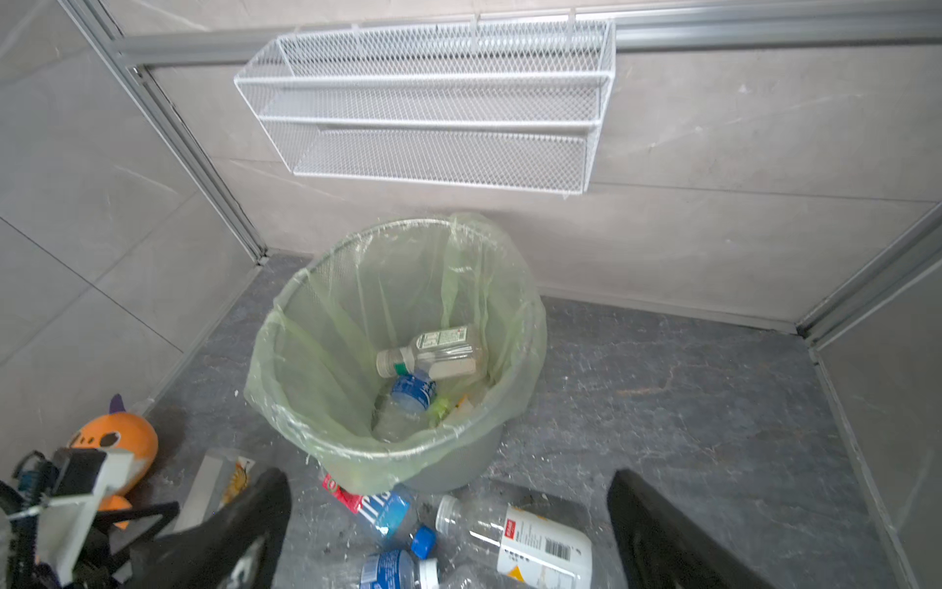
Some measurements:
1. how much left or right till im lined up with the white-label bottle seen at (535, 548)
0.090 meters right.
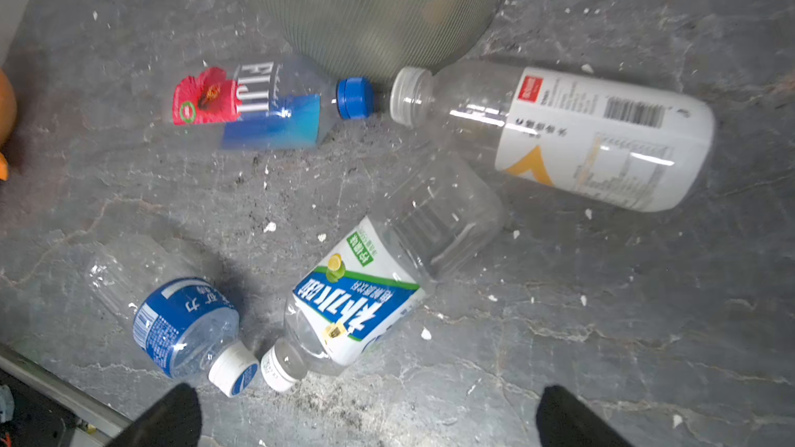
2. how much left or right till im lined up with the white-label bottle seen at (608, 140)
0.129 meters right.
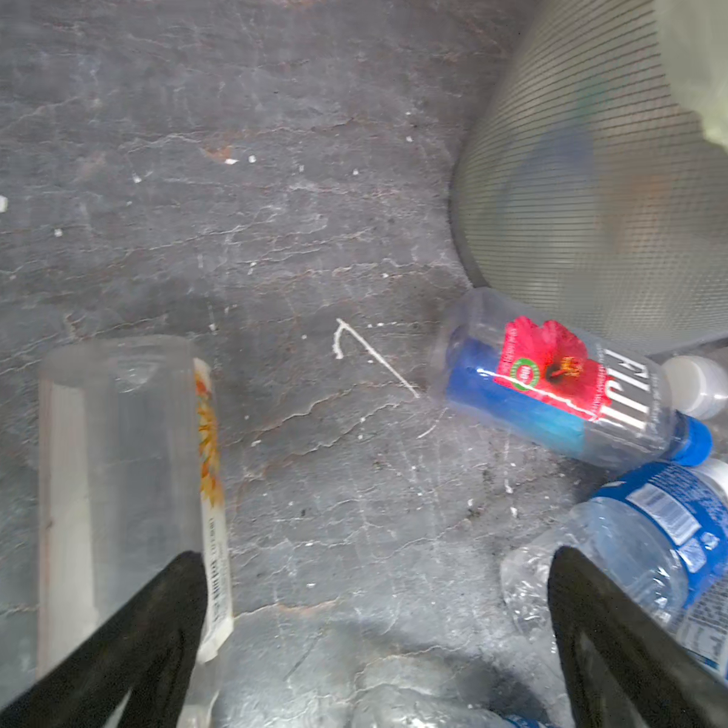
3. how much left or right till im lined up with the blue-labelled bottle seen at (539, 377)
0.083 meters right.
